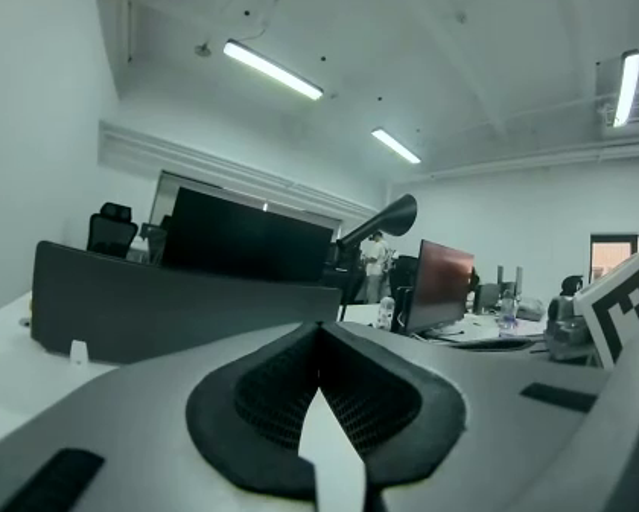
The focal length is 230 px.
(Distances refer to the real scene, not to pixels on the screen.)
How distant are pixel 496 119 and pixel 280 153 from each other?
346.4 cm

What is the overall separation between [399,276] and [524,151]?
309.3 centimetres

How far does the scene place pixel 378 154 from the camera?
4256mm

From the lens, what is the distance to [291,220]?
0.810 meters

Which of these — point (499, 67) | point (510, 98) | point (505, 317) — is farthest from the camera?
point (510, 98)

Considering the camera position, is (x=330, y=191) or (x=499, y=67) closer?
(x=499, y=67)

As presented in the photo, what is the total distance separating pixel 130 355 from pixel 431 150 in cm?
487.8

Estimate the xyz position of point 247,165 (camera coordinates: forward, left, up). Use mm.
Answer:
(2921, 1015, 1235)

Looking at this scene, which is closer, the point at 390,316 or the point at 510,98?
the point at 390,316

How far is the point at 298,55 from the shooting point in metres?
2.130

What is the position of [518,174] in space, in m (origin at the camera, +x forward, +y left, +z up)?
(2.973, -3.358, 1.204)

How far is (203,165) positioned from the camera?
280.9 centimetres

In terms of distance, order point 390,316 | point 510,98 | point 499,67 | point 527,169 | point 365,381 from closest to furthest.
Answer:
point 365,381 < point 390,316 < point 499,67 < point 510,98 < point 527,169

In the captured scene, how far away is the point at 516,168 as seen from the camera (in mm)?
2936

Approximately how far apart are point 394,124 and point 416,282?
345.4 centimetres

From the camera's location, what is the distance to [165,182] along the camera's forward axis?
9.232ft

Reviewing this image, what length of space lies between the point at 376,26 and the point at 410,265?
8.726 ft

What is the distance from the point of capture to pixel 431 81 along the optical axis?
225.8 centimetres

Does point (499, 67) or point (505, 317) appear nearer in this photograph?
point (505, 317)

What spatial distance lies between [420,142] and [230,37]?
352.4cm

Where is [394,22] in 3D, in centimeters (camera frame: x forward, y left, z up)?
(152.9, -80.6, 234.1)

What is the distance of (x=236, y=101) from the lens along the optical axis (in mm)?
2836

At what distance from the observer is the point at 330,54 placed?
6.809ft
